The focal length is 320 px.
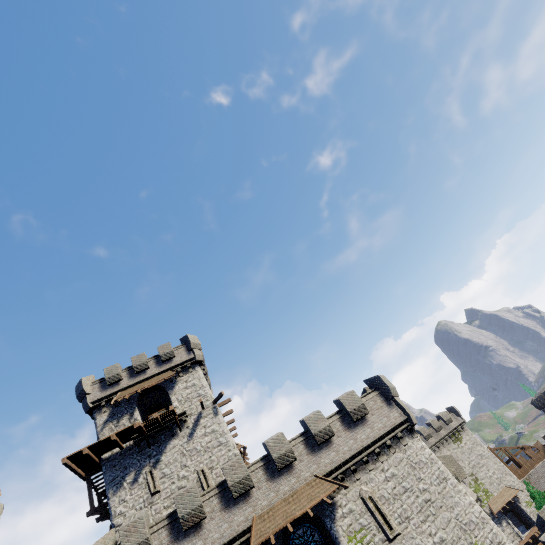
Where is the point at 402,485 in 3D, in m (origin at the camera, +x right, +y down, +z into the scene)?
(7.96, 13.33, 19.01)

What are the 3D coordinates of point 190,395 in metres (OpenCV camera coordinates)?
(-7.64, 11.78, 29.18)

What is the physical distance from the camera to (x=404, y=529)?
57.0 ft

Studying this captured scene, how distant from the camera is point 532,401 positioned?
60430mm

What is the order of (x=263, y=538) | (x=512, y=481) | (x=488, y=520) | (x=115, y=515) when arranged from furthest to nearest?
1. (x=512, y=481)
2. (x=115, y=515)
3. (x=488, y=520)
4. (x=263, y=538)

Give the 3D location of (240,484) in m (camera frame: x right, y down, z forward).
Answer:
(-1.92, 12.78, 18.36)

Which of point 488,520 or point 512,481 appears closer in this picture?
point 488,520

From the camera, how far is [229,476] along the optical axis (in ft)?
61.1

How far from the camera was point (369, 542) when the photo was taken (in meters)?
16.9

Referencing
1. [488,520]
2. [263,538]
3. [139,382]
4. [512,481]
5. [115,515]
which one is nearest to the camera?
[263,538]

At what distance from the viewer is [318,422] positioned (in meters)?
21.1

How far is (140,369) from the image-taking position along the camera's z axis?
30369 millimetres

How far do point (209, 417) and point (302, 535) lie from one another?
1243 centimetres

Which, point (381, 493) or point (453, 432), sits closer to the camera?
point (381, 493)

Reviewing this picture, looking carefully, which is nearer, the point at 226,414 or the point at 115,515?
the point at 115,515

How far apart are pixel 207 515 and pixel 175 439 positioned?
9712mm

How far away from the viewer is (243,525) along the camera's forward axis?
678 inches

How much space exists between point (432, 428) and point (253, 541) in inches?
1849

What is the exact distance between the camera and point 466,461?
4874 centimetres

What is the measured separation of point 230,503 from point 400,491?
1024cm

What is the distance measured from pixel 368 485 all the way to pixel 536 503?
2660 centimetres

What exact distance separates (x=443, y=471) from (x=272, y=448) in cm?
1091

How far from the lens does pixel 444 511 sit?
18002 millimetres
